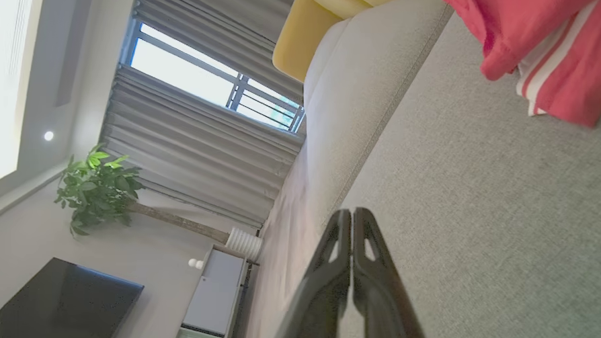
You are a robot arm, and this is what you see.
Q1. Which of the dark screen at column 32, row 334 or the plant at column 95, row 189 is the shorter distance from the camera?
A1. the dark screen

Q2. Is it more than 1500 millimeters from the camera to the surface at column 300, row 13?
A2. yes

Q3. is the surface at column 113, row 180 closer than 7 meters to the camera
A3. yes

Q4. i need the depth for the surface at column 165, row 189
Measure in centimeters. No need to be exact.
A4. about 418 centimeters

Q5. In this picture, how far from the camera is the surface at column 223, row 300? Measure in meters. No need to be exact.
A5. about 2.68 meters

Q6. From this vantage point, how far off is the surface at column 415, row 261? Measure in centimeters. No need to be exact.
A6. about 22 centimeters

